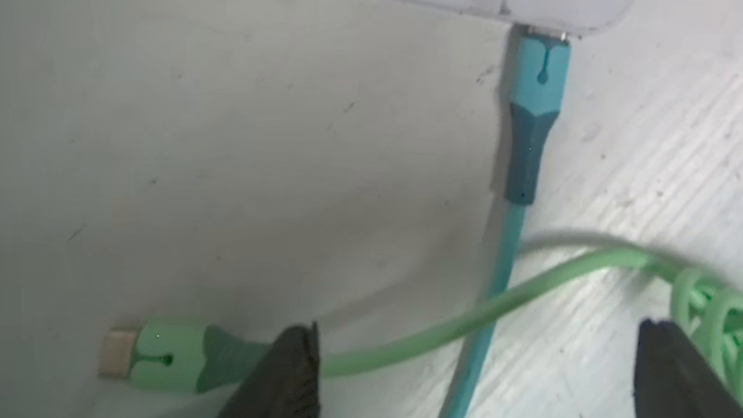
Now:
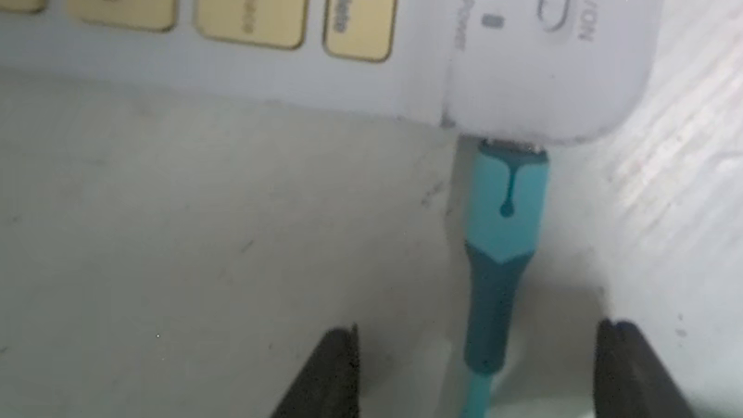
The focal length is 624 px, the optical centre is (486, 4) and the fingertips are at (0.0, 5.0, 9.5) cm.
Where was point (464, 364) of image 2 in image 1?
[505, 200]
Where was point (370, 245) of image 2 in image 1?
[438, 111]
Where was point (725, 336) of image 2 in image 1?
[691, 198]
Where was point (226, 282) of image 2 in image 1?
[332, 132]
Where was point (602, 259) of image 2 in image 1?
[604, 131]
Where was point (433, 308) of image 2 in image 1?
[481, 164]
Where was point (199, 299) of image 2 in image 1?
[310, 144]
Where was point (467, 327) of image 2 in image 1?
[508, 169]
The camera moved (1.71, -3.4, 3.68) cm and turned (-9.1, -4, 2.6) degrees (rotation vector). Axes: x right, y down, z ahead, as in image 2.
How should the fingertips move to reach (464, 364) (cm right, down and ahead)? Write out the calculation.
In image 1: (505, 200)
Lens distortion: small
With the camera's turn undone = (505, 200) rotated by (9.1, 4, -2.6) degrees = (554, 94)
Shift in y = 94 - 364 = -270 px
Pixels from centre = 94 - 4 = 90 px
Depth = (focal length · move down - pixels from centre · move ahead) / shift = (624 · (-3.4) - 90 · 3.68) / (-270) = (-2121.6 - 331.2) / (-270) = -2452.8 / (-270) = 9.1 cm
Right of the camera ≈ -0.3 cm
Down from the camera ≈ 4.9 cm
From the fingertips = (right, down, depth) - fingertips = (-0.3, 4.9, 9.1) - (0.0, 5.0, 9.5) = (-0.3, -0.1, -0.4) cm
Would the fingertips close on that exact spot? yes
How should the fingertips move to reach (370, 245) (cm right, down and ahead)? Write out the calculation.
In image 1: (438, 111)
Lens distortion: small
With the camera's turn undone = (438, 111) rotated by (9.1, 4, -2.6) degrees = (485, 12)
Shift in y = 12 - 245 = -233 px
Pixels from centre = 12 - 4 = 8 px
Depth = (focal length · move down - pixels from centre · move ahead) / shift = (624 · (-3.4) - 8 · 3.68) / (-233) = (-2121.6 - 29.44) / (-233) = -2151.04 / (-233) = 9.2 cm
Right of the camera ≈ -1.7 cm
Down from the camera ≈ 3.3 cm
From the fingertips = (right, down, depth) - fingertips = (-1.7, 3.3, 9.2) - (0.0, 5.0, 9.5) = (-1.7, -1.7, -0.3) cm
Would the fingertips close on that exact spot? maybe
